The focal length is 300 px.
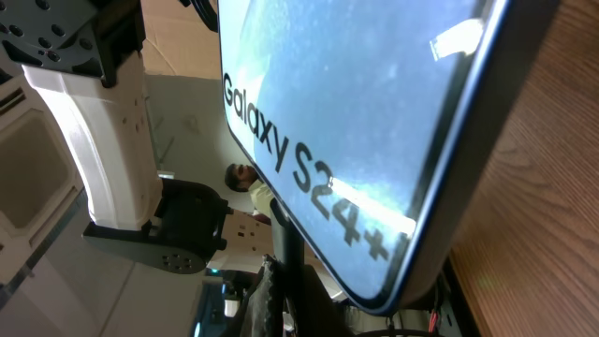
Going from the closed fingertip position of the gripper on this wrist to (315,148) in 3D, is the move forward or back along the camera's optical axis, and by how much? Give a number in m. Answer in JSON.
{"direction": "back", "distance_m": 0.041}

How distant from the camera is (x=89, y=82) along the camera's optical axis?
19.9 cm

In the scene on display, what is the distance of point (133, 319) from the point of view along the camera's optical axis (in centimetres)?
277.7

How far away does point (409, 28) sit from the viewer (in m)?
0.034

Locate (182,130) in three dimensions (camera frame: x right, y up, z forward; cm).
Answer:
(-136.3, 43.6, 360.6)

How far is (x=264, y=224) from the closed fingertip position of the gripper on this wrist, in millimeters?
302

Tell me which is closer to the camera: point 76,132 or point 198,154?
point 76,132

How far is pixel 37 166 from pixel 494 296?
251.8 centimetres

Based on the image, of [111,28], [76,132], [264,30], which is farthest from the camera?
[76,132]

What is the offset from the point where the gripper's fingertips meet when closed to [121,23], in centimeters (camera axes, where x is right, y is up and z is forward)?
(-11.8, 13.1, 10.7)

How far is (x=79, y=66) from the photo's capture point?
19.2 cm

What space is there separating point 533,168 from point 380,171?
0.370 metres

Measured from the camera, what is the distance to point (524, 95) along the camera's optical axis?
342 mm

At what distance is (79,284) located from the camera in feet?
7.975

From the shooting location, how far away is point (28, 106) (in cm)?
187.9

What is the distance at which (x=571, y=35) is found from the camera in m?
0.295

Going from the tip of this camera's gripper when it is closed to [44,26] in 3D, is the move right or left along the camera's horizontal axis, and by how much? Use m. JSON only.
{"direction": "left", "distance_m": 0.138}

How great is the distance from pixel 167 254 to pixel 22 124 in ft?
7.199

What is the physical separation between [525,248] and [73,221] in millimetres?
2889

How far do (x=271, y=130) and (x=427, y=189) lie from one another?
0.041 metres

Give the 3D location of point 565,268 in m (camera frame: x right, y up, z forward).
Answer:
(0.246, -0.092, 0.275)

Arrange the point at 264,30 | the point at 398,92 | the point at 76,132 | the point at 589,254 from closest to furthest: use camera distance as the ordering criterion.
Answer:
the point at 398,92 → the point at 264,30 → the point at 76,132 → the point at 589,254

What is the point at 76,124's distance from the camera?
0.223 metres

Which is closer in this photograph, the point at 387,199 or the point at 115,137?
the point at 387,199

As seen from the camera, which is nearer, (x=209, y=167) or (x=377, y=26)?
(x=377, y=26)

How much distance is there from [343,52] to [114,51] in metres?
0.212

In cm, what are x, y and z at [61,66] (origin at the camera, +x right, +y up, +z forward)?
(-14.7, 6.3, 18.8)
